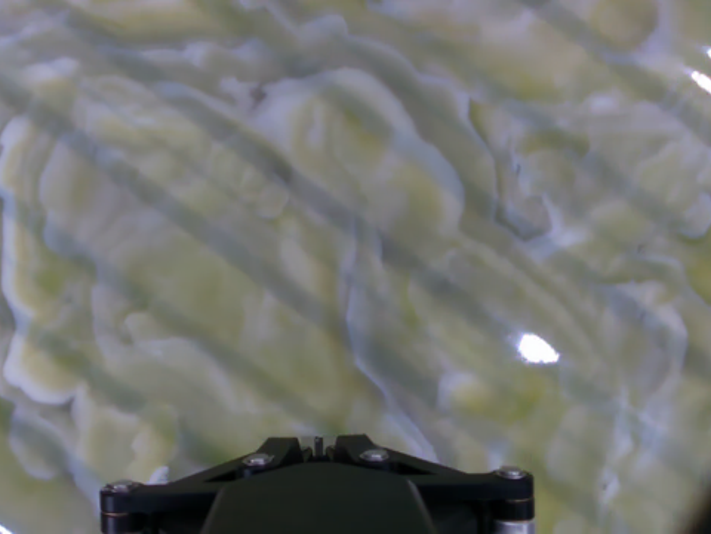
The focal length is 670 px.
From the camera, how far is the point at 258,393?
288mm

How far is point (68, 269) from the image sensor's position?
11.08 inches

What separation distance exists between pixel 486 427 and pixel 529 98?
14.0cm

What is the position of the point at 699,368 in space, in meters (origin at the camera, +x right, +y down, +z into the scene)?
(0.147, 0.043, 0.294)

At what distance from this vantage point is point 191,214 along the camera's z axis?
0.925ft

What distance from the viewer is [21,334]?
283 millimetres

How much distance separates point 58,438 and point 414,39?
22.8 cm

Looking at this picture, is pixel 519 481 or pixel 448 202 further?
pixel 448 202

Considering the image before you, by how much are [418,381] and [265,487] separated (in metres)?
0.178

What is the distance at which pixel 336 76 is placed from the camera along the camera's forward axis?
0.280 meters

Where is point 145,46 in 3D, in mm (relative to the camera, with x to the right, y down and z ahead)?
(-87, -91, 276)

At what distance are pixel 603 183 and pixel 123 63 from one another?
206 millimetres

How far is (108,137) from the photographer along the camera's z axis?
0.278 metres

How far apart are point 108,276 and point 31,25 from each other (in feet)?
0.355

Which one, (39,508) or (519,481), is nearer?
(519,481)

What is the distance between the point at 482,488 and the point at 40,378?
0.738 feet

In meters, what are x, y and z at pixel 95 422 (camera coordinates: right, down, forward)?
(-0.113, 0.068, 0.287)

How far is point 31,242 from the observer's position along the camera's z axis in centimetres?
28.0

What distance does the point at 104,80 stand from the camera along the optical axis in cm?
27.7

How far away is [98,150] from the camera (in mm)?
278
